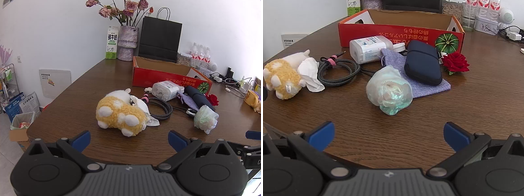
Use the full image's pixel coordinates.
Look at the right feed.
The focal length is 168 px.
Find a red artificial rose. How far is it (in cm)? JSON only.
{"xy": [456, 61], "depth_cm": 32.4}
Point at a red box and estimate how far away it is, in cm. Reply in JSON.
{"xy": [389, 33], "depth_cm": 40.1}
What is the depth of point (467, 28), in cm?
62.7
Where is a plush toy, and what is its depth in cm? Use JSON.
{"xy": [282, 78], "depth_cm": 24.1}
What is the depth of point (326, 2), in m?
0.925
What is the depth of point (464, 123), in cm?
22.7
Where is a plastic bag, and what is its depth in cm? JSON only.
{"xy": [389, 93], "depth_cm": 21.8}
